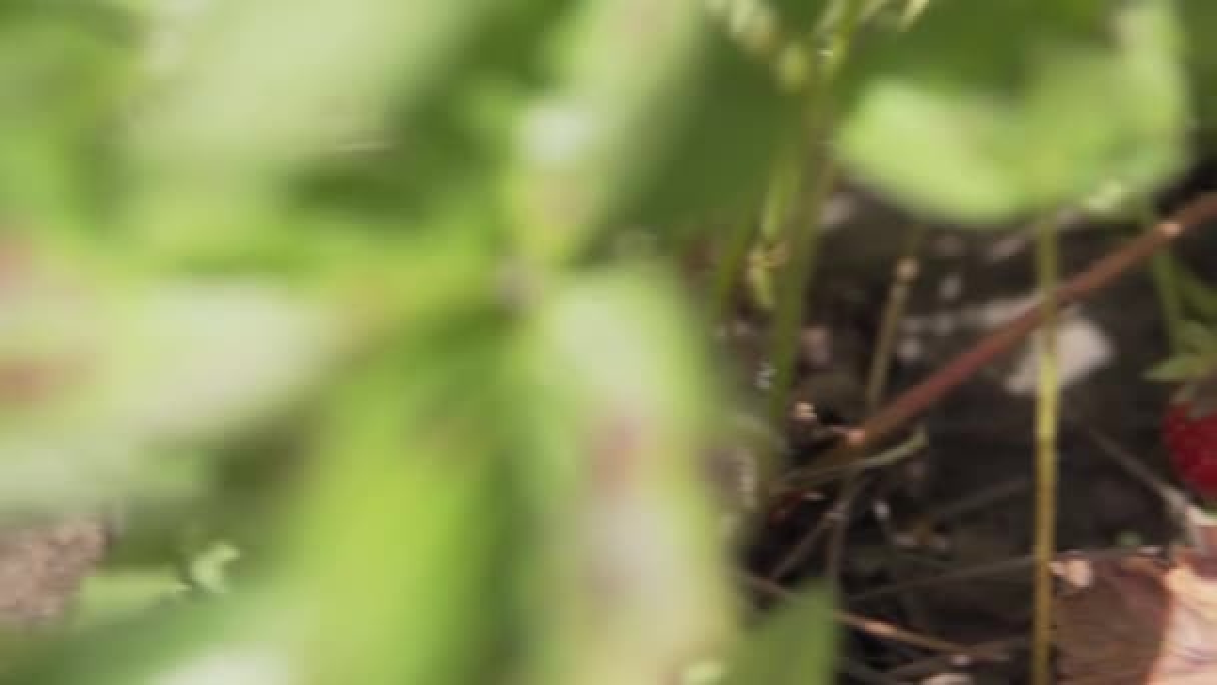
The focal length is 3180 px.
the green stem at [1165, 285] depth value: 644mm
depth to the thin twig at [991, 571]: 637mm
